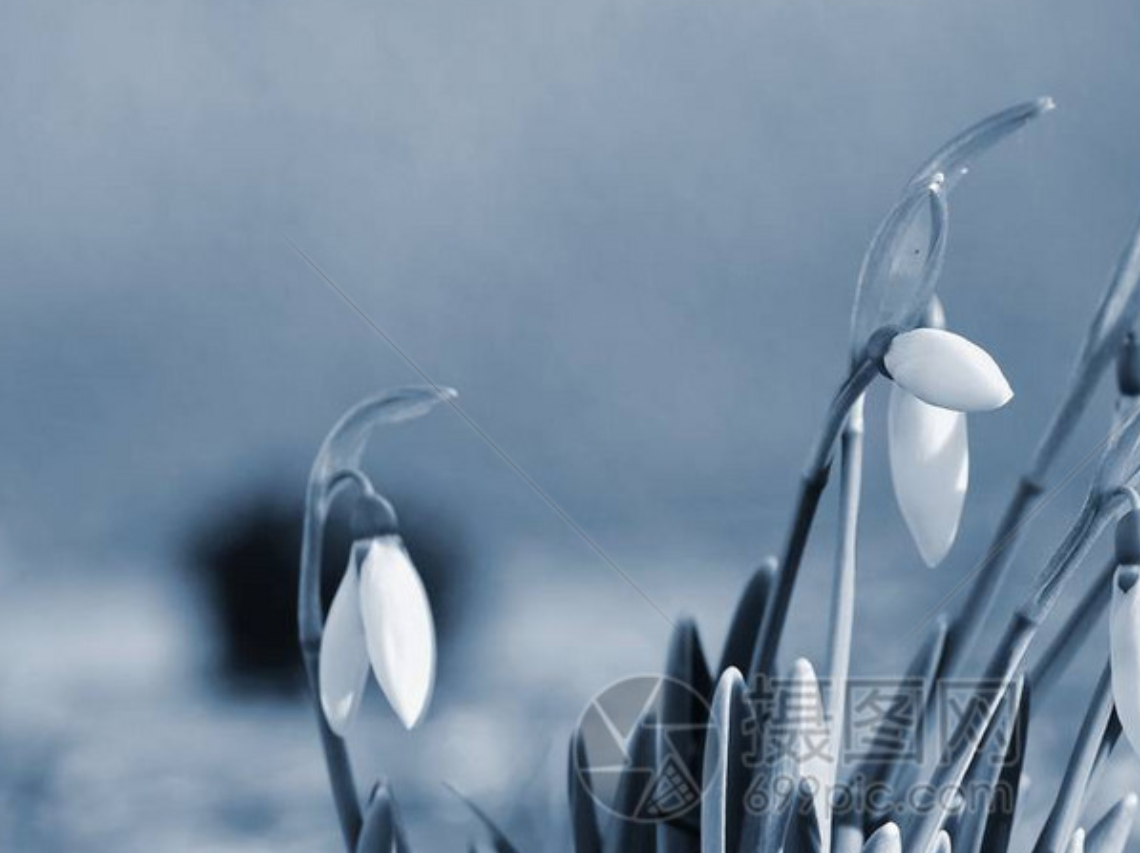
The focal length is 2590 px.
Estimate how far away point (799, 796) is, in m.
0.248
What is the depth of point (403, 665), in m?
0.247
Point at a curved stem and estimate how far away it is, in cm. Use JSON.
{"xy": [841, 607], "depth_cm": 26.1}
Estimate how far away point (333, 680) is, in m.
0.255
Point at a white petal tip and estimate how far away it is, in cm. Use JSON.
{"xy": [398, 628], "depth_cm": 24.7}
